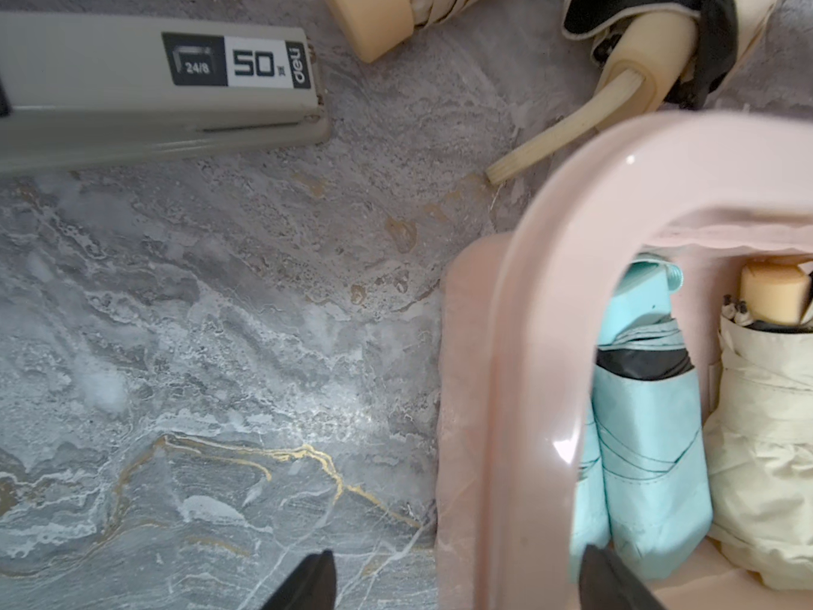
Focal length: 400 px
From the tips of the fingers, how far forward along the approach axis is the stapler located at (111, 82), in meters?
0.069

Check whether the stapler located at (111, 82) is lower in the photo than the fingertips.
no

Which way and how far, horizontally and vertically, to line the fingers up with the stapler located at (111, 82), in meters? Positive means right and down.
(-0.097, -0.097)

